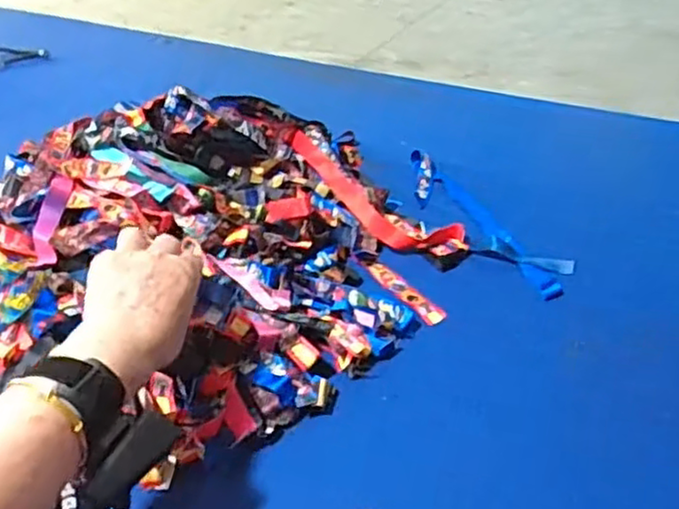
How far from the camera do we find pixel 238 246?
0.675 metres

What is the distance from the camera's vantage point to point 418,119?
1.024 m

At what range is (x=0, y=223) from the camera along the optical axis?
675mm

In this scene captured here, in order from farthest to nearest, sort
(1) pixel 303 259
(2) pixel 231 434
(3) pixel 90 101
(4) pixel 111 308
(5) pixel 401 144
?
1. (3) pixel 90 101
2. (5) pixel 401 144
3. (1) pixel 303 259
4. (2) pixel 231 434
5. (4) pixel 111 308

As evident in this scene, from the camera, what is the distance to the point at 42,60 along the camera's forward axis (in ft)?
4.341

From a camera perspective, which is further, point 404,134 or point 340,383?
point 404,134

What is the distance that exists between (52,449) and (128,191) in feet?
1.088

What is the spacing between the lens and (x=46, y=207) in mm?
672

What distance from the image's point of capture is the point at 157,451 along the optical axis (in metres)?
0.441

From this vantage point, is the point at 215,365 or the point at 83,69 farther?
the point at 83,69

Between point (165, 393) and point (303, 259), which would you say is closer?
point (165, 393)

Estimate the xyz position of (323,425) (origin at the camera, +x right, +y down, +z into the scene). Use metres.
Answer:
(-0.013, 0.146, 0.582)

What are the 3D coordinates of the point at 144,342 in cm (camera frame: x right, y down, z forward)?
(-13.4, 6.1, 46.9)

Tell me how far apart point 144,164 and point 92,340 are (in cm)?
28.8

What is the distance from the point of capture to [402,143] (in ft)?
3.354

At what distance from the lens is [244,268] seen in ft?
2.186

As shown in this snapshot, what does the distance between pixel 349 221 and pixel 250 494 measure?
1.076 feet

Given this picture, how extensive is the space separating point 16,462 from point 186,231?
32.9 cm

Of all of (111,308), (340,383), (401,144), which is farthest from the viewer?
(401,144)

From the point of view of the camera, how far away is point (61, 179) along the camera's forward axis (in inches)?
28.97

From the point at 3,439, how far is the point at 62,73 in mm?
1102

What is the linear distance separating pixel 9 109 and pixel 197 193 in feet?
2.311

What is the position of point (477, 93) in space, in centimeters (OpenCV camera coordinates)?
(21.1, -24.6, 104.1)
